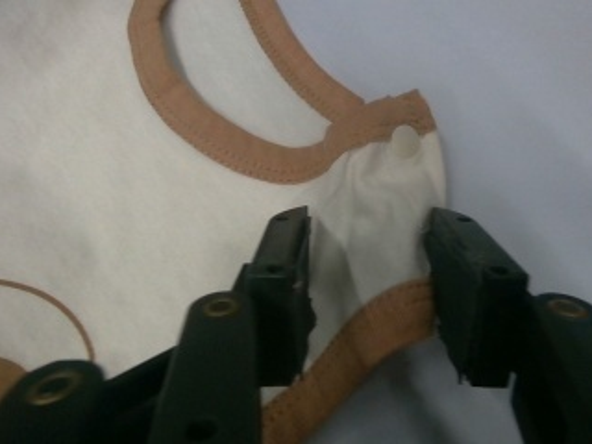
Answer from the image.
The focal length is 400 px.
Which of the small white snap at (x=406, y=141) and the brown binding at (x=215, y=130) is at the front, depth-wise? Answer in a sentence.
Between the small white snap at (x=406, y=141) and the brown binding at (x=215, y=130), the one closer to the camera is the small white snap.
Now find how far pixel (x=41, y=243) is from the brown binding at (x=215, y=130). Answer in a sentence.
The distance separating the brown binding at (x=215, y=130) and pixel (x=41, y=243) is roughly 58 mm.
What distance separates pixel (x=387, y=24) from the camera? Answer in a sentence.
The image puts pixel (x=387, y=24) at a depth of 135 mm.
